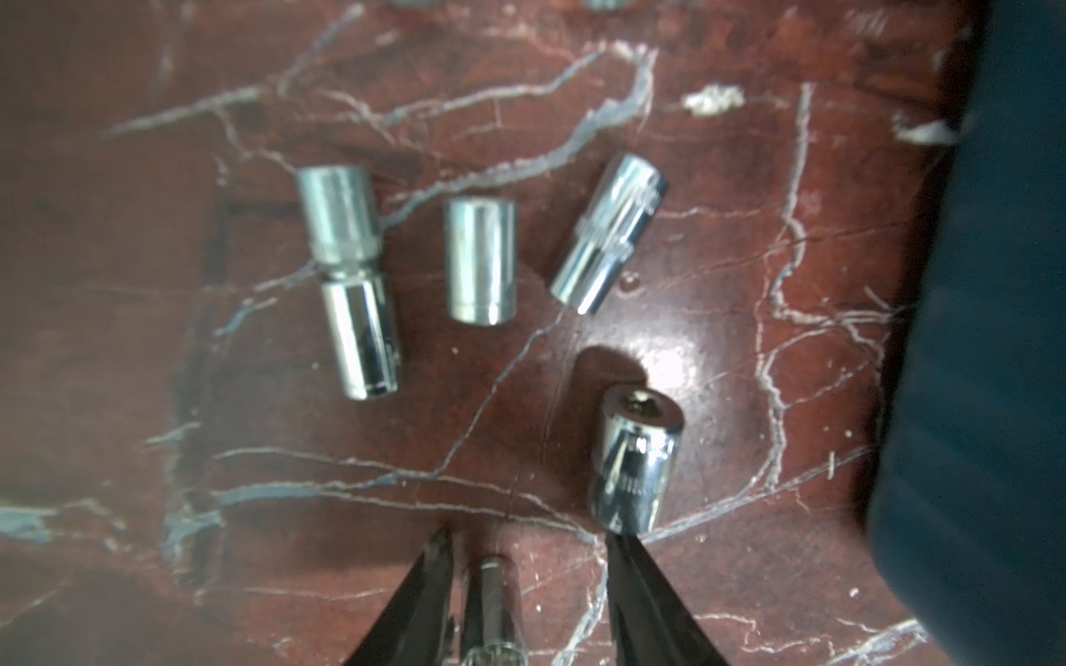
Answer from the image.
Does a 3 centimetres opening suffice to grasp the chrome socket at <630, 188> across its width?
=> yes
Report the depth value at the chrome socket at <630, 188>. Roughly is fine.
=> 6 centimetres
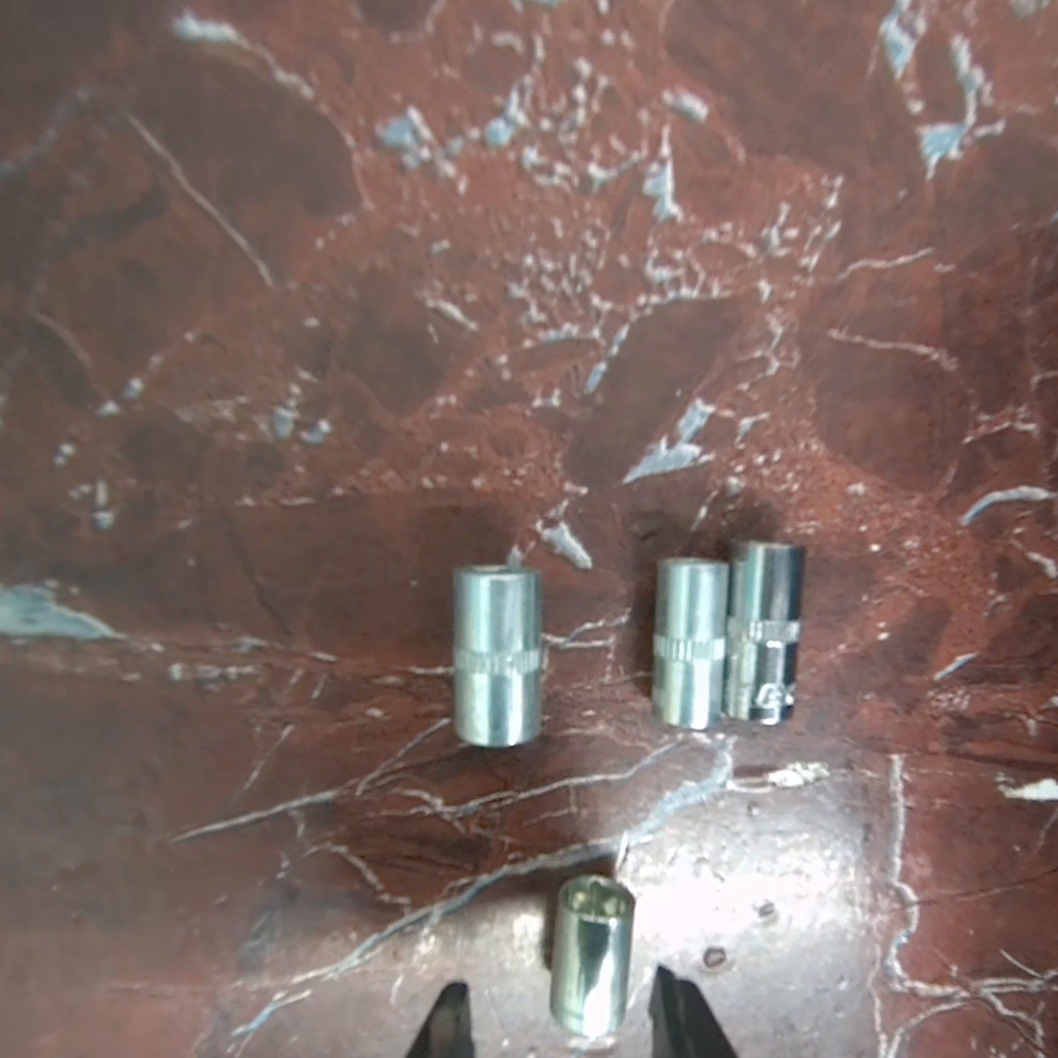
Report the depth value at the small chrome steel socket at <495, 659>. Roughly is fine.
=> 10 centimetres
